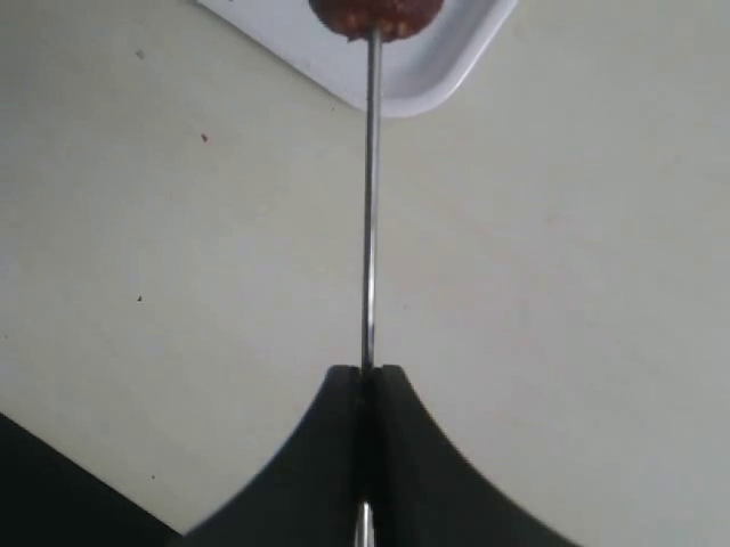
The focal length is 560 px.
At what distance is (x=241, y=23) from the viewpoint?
235 millimetres

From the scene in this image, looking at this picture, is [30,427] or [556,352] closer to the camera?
[556,352]

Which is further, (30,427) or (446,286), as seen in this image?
(30,427)

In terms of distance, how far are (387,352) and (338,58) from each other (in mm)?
125

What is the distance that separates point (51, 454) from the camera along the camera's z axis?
0.279 metres

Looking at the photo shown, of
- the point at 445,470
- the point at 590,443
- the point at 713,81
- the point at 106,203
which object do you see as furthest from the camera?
the point at 106,203

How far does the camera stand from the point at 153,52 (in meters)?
0.251

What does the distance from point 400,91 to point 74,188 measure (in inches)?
6.24

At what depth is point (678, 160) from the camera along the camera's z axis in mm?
214

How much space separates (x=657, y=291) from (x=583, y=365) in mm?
40

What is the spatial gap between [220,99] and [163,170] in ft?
0.136

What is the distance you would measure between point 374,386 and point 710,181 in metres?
0.175

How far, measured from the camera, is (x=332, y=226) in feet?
0.795

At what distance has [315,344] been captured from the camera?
24.9 cm

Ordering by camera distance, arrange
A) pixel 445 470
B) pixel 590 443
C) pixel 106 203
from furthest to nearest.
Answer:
pixel 106 203 → pixel 590 443 → pixel 445 470

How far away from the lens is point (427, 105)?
22.3 centimetres

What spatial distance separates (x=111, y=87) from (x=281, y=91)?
0.263ft

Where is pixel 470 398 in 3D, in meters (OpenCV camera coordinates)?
(0.045, 0.062, 0.238)

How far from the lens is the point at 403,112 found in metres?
0.225

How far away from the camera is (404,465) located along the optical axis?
0.079m

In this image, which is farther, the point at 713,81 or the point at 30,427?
the point at 30,427

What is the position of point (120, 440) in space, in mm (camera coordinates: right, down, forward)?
(-116, 91, 272)

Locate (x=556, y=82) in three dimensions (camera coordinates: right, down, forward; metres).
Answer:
(0.075, -0.066, 0.220)
